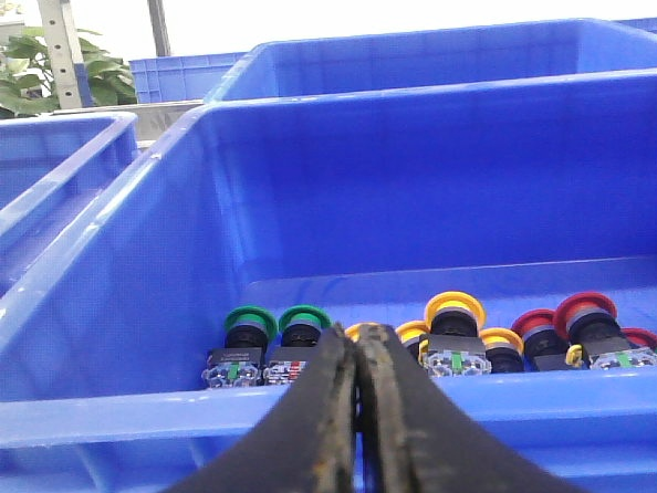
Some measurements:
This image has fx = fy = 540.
Input: Lateral shift needed to align the end effector with the blue crate located at [133, 413]? In metres, please.
Output: 0.056 meters to the left.
Input: How far forward along the approach axis does the blue crate located at [133, 413] sit relative to the gripper's fingertips? In metres, please.
Output: Roughly 0.020 meters.
